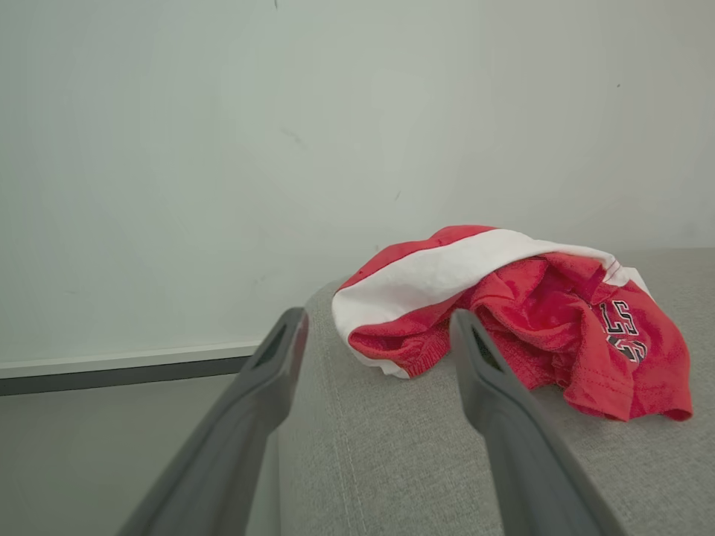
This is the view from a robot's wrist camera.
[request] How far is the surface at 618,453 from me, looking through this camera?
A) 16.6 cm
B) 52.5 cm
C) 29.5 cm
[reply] A) 16.6 cm
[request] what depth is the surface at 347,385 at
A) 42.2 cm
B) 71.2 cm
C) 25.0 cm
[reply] C) 25.0 cm
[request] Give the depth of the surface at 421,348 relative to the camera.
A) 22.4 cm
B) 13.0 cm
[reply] A) 22.4 cm
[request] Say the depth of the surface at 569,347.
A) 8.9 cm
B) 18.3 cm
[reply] B) 18.3 cm
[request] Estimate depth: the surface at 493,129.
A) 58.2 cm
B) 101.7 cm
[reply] A) 58.2 cm
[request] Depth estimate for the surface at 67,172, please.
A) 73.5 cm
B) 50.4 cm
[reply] B) 50.4 cm
